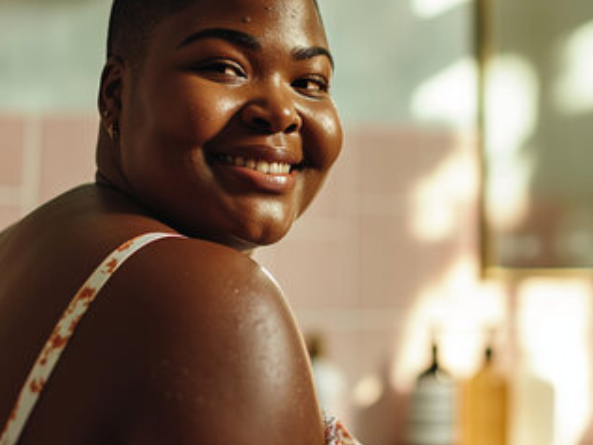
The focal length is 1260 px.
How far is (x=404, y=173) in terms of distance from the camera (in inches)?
94.3

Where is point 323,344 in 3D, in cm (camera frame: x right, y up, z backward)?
(5, -23, -234)

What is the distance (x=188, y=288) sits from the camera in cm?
62

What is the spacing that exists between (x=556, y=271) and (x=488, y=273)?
0.14m

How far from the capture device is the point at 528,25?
2.44 metres

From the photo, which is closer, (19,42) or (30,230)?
(30,230)

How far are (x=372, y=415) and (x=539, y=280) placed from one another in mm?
424

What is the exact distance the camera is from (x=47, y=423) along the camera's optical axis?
2.13ft

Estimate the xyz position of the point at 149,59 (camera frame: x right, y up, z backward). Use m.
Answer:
(-0.08, 0.09, -0.72)

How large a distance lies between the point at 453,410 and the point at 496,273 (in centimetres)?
30

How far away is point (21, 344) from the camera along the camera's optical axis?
0.70 meters

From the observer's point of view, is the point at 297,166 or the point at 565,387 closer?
the point at 297,166

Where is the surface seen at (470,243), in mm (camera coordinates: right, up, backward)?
(335, -40, -2429)

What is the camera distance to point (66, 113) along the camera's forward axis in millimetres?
2239

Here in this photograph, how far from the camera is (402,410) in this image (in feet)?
7.86

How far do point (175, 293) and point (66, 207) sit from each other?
177mm

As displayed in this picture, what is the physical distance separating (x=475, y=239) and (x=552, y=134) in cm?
26

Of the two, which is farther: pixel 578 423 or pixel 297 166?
pixel 578 423

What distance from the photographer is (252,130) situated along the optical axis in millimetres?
719

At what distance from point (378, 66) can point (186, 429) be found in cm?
184

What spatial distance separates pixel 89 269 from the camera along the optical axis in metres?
0.67
